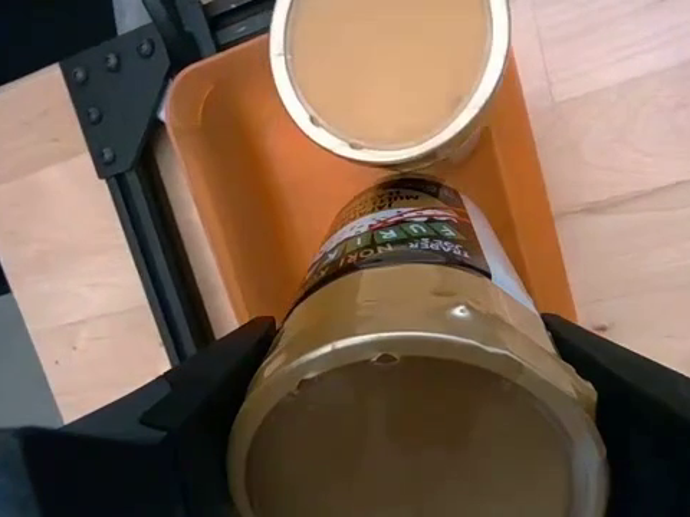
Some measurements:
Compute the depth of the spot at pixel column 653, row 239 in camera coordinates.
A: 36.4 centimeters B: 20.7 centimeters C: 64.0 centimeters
B

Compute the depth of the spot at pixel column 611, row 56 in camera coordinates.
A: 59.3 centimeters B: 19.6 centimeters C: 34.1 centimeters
B

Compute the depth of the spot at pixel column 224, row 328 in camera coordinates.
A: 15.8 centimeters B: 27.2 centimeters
B

